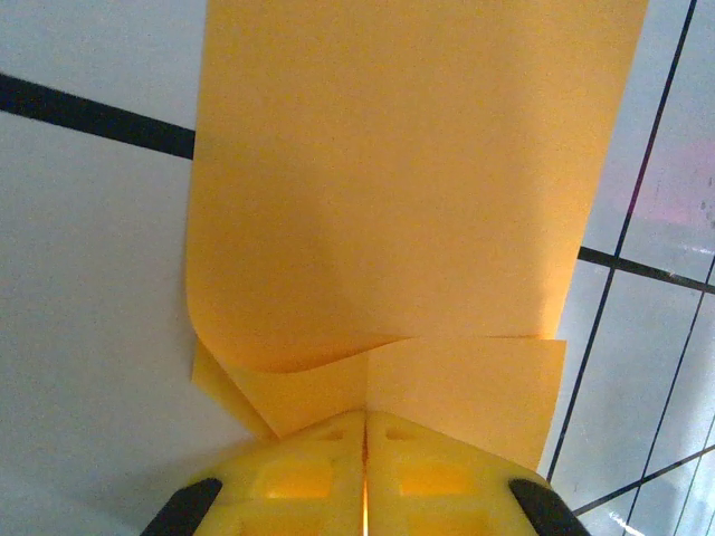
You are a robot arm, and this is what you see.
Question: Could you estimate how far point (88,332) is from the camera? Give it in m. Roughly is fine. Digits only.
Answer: 0.06

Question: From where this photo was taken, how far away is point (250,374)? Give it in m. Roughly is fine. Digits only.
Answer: 0.07

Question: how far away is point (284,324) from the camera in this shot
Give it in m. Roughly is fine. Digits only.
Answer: 0.08

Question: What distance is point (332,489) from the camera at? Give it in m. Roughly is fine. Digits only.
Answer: 0.06

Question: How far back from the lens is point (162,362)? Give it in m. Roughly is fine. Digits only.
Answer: 0.07

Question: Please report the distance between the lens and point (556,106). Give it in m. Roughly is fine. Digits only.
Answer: 0.11

